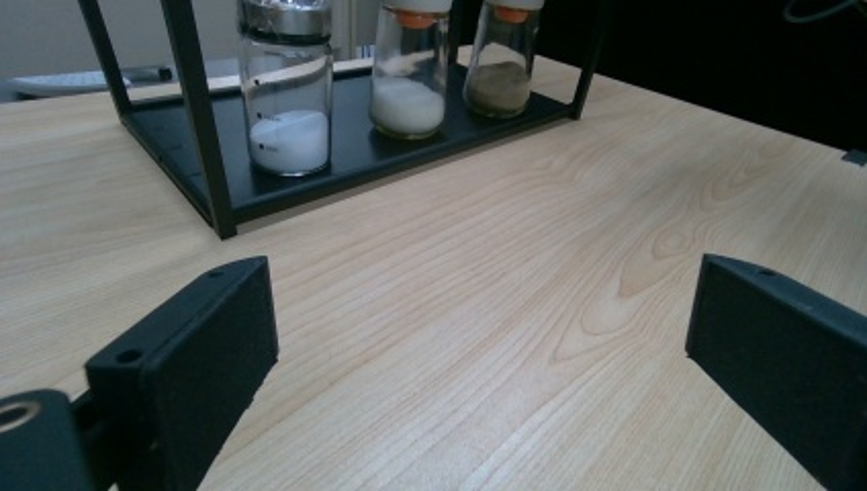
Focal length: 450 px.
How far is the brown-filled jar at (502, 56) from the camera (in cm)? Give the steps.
True size ≈ 5.6 cm
Edge pixels: (474, 53), (533, 61)
Size in the image = √((533 − 474)² + (61 − 53)²) = 60 px
Depth = focal length × true size ÷ size in the image = 450 × 5.6 ÷ 60 = 42.0 cm
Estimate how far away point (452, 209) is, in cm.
31.1
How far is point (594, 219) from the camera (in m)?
0.32
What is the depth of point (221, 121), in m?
0.37
